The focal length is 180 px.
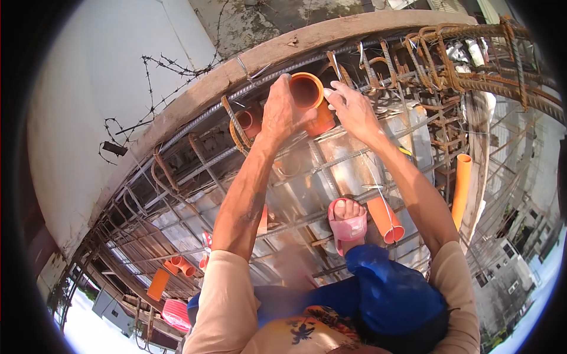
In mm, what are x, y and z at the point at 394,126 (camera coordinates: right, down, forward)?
(259, -138, 408)

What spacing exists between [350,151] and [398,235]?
292 millimetres

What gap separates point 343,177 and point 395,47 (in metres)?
0.398

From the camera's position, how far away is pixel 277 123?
0.333m

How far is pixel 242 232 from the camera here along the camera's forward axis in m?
0.274

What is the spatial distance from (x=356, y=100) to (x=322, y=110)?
0.181m

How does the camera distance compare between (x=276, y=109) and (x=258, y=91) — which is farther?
(x=258, y=91)

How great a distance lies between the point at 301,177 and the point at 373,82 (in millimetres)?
297

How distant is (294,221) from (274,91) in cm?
33.0

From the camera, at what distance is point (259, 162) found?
1.050 feet

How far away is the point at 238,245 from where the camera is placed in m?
0.263

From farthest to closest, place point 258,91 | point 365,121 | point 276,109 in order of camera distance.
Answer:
point 258,91, point 276,109, point 365,121

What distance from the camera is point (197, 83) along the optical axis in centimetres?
29.8

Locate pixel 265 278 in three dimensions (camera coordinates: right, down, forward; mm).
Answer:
(-120, 404, 658)

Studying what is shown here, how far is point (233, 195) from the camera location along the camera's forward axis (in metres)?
0.293

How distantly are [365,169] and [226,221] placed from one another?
38.3cm

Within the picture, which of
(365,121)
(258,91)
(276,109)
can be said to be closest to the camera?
(365,121)

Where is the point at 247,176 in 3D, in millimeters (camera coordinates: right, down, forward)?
(-82, -6, 310)

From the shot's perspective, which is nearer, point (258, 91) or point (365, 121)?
point (365, 121)

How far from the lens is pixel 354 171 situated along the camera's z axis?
0.461 m

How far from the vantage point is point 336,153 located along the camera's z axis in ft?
1.454

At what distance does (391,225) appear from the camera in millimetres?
465
